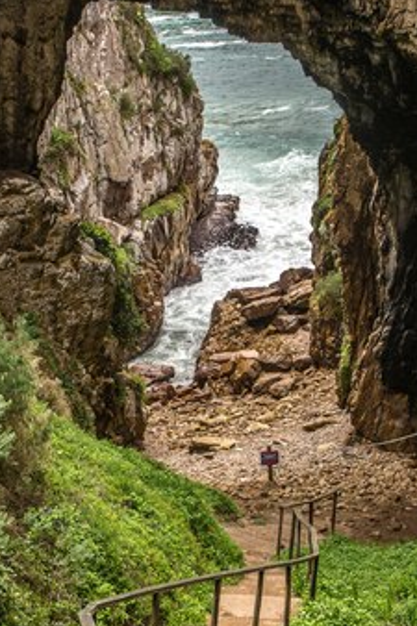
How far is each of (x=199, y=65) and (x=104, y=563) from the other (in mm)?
52367

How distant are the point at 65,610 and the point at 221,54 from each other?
5629 cm

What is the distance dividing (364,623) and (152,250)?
28301 millimetres

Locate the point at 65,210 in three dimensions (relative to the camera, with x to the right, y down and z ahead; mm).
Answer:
(-3063, -2208, 20726)

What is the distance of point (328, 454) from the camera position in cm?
2313

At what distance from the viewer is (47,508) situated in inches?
377

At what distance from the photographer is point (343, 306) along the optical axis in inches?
1071

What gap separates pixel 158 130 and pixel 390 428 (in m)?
19.4

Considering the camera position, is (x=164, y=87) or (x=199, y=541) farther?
(x=164, y=87)

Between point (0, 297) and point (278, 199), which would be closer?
point (0, 297)

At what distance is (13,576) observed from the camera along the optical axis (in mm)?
8251

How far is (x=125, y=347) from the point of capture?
73.4 feet

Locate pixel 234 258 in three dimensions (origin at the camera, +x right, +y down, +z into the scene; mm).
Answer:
(1109, -2353, 41823)

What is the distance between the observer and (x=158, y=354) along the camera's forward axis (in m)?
34.4

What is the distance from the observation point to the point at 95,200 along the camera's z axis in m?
33.1

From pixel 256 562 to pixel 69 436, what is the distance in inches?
145

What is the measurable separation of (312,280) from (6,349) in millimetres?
25247

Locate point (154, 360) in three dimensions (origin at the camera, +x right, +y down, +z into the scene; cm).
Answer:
(-188, 165, 3392)

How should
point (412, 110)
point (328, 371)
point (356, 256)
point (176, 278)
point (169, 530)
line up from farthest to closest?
point (176, 278) → point (328, 371) → point (356, 256) → point (412, 110) → point (169, 530)

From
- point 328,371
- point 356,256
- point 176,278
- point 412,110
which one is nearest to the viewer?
point 412,110

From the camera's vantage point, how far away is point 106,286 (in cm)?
2092

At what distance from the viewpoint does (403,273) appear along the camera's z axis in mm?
21559
